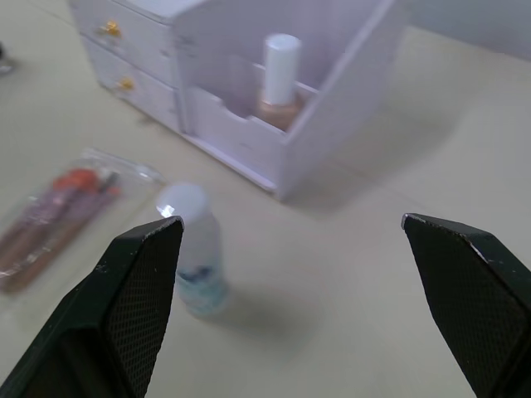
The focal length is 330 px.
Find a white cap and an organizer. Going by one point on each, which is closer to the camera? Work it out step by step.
White cap: at (283, 47), depth ≈ 21.8 cm
Organizer: at (183, 60), depth ≈ 26.3 cm
Depths: 21.8 < 26.3
Answer: white cap
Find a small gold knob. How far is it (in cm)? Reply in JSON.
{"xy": [111, 29], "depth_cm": 29.1}
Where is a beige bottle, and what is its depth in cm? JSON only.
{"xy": [280, 104], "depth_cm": 24.9}
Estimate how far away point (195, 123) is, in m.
0.307
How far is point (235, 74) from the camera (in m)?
0.306
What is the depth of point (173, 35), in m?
0.245
